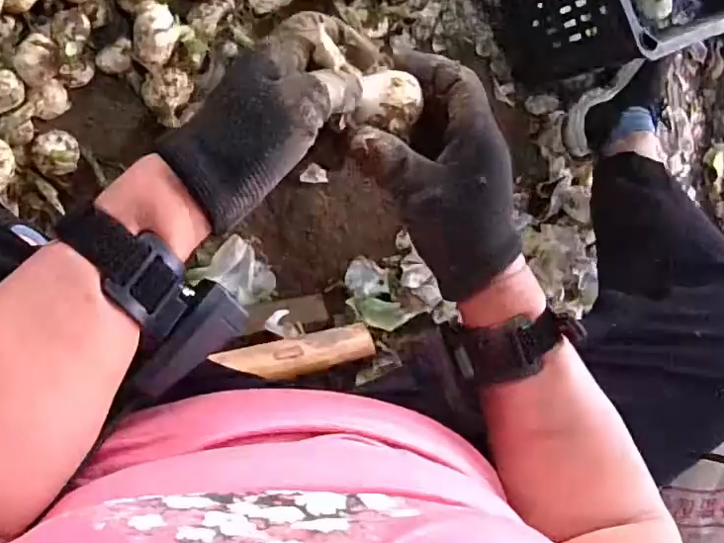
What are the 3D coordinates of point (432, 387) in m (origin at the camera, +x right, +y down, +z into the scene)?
(0.046, 0.075, 0.386)

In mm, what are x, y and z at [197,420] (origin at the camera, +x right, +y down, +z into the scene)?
(-83, 79, 304)

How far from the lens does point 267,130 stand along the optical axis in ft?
0.892

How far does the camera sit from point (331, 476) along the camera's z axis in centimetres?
26.7

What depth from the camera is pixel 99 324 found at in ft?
0.823

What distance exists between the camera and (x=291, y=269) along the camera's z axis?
0.676 metres

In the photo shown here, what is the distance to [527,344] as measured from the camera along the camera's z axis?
34.3cm

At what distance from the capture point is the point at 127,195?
0.260 m

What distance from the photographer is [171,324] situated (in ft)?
0.949

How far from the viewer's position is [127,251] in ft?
0.848

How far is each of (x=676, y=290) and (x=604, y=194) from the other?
241mm

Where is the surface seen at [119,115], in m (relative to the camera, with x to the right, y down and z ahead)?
(-0.242, -0.153, 0.560)

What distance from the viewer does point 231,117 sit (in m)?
0.271
